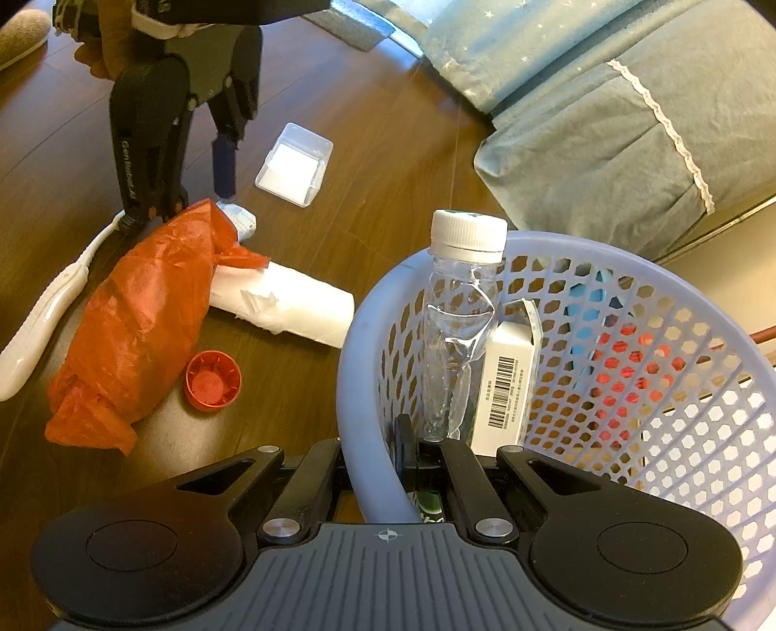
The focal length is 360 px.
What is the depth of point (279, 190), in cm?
29.0
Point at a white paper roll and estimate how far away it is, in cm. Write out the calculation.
Location: (279, 299)
Opposite edges: (270, 330), (293, 269)
Apparent span = sqrt((293 - 270)^2 + (330 - 269)^2) = 65 px
True span ≈ 4.5 cm
Distance from the camera = focal length * true span / apparent span = 360 * 4.5 / 65 = 24.9 cm
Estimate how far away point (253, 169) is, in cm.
28.1
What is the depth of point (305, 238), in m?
0.293
